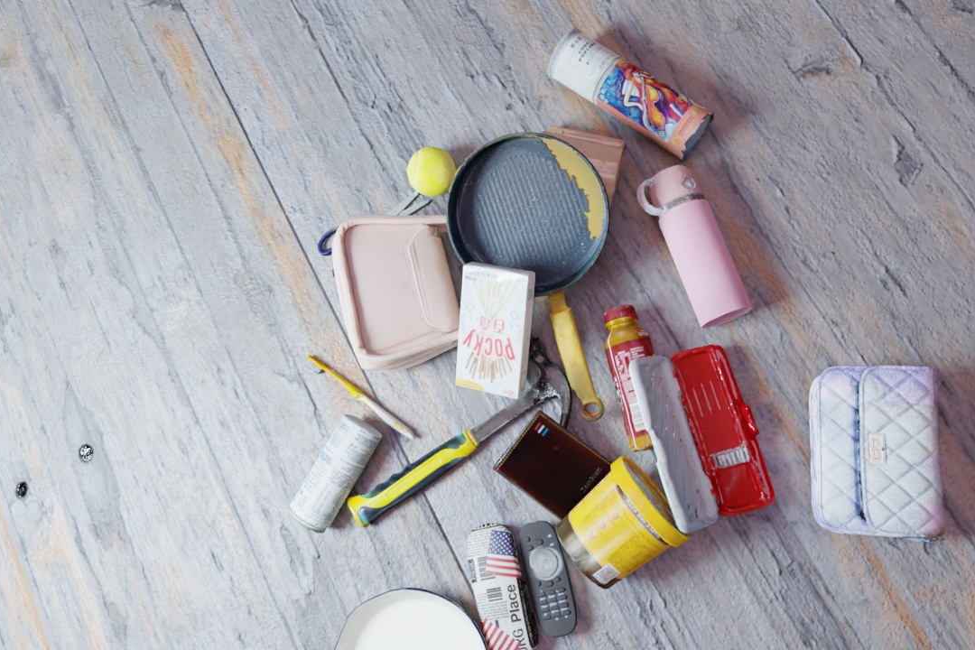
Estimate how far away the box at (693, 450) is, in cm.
95.9
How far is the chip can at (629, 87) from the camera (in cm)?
106.6
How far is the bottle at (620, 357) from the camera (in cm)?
100.7
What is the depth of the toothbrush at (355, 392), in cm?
109.5
